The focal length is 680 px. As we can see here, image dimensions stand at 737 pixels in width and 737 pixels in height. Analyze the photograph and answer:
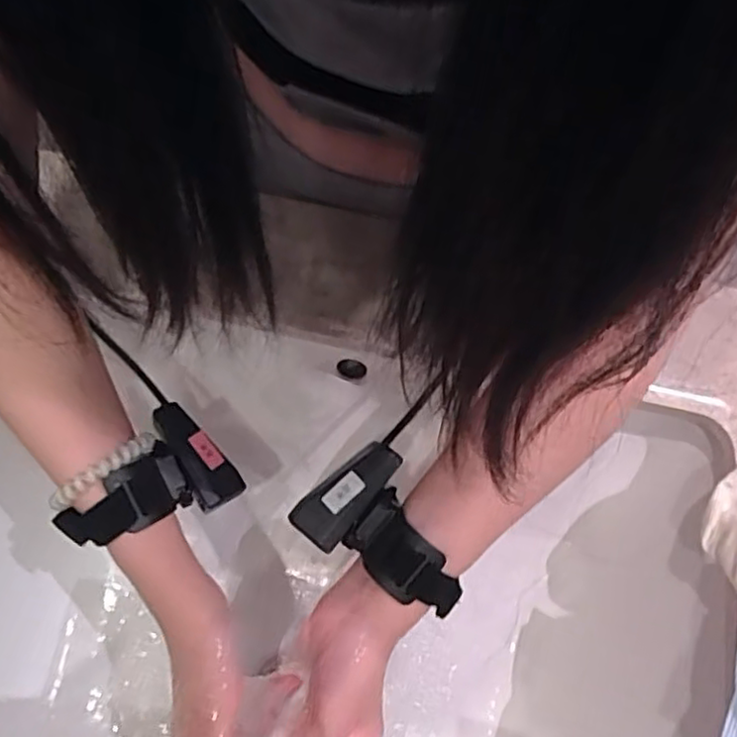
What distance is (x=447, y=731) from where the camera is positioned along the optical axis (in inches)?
19.72

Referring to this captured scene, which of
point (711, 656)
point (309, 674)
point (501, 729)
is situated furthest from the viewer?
point (501, 729)

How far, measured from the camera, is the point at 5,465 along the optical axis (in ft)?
1.622

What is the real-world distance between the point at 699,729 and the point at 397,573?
9.25 inches

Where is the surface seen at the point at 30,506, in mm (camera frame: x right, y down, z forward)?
(-256, 106, 505)

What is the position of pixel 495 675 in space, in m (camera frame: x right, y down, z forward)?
(0.102, 0.246, 0.516)

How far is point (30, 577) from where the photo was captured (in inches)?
19.58

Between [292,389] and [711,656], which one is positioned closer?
[711,656]

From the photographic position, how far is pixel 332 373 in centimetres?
52.2

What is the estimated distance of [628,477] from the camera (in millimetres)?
521

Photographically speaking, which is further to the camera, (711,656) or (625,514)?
(625,514)

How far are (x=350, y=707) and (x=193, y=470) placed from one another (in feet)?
0.540

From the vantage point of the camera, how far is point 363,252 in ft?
1.558

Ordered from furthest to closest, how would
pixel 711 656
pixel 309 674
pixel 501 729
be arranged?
pixel 501 729, pixel 711 656, pixel 309 674

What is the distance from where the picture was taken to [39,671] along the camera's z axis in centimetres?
48.6

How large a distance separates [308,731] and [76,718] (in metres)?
0.237

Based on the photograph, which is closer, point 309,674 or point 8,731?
point 309,674

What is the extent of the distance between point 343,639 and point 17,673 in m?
0.280

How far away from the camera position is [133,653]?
0.504 m

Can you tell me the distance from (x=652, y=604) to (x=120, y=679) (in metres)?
0.401

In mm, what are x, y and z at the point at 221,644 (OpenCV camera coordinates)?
(-81, 153, 360)

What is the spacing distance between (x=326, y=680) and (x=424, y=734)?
0.652 ft

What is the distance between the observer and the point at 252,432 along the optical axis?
1.784ft
